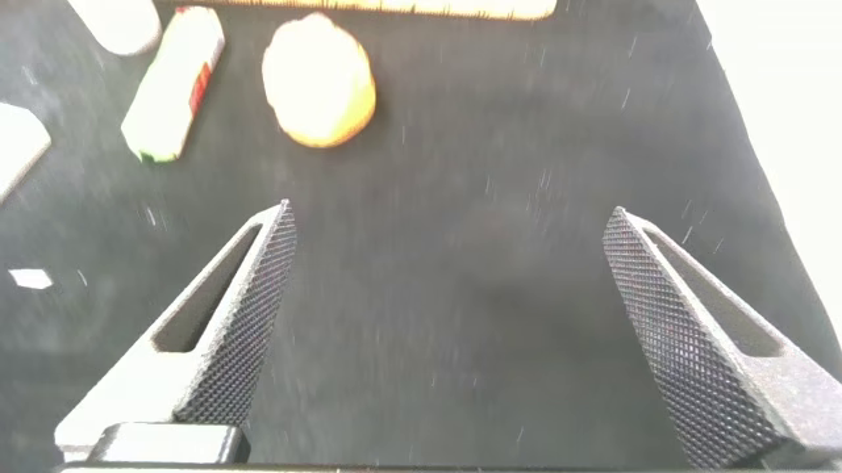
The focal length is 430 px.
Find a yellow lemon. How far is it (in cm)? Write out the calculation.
Pixel: (317, 71)
Edges: (266, 94), (368, 68)
Size in the image = √((368 - 266)² + (94 - 68)²) = 105 px
Actual size ≈ 7.1 cm
Distance from the camera = focal length × actual size / size in the image = 430 × 7.1 / 105 = 29.1 cm
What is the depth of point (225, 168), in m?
0.297
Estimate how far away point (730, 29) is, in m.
0.381
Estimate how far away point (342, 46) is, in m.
0.281
